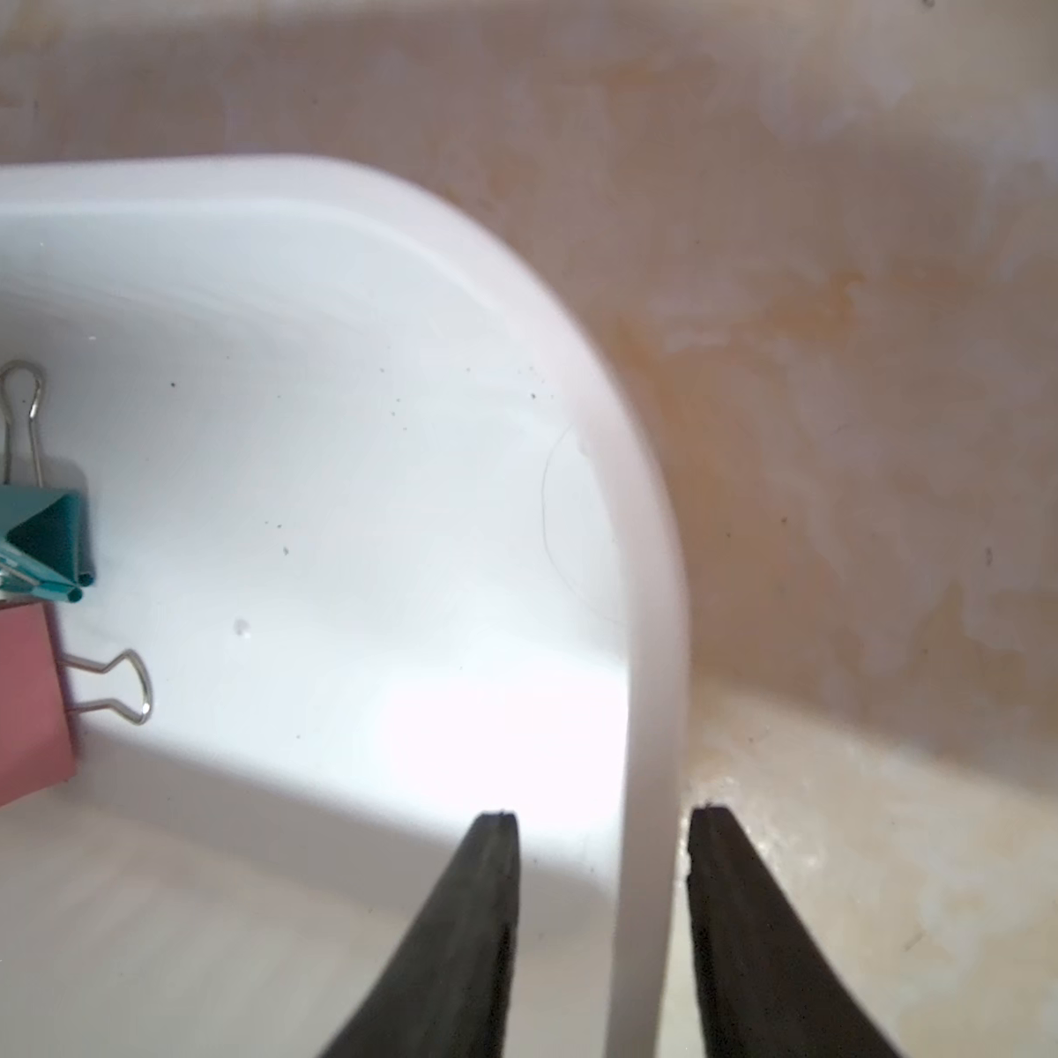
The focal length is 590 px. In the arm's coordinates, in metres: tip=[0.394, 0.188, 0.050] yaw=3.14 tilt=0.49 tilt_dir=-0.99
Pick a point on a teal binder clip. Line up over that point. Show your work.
Teal binder clip: pixel (11, 531)
Spot straight below the gripper: (642, 750)
Offset right in the image ~ -0.171 m
Offset up in the image ~ 0.045 m
Image right, in the arm's axes = (cos(yaw), sin(yaw)) = (cos(3.14), sin(3.14)) = (-1.000, 0.002)
Image up, in the arm's axes = (-sin(yaw), cos(yaw)) = (-0.002, -1.000)
Move = offset right * image right + offset up * image up = -0.171 * (-1.000, 0.002) + 0.045 * (-0.002, -1.000) = (0.171, -0.045) m
New position = tip + move = (0.394, 0.188) + (0.171, -0.045) = (0.565, 0.143) m
Length of the move = sqrt(0.171**2 + (-0.045)**2) = 0.177 m
Lined up already (within 0.02 m)? 0.177 >= 0.02, so no
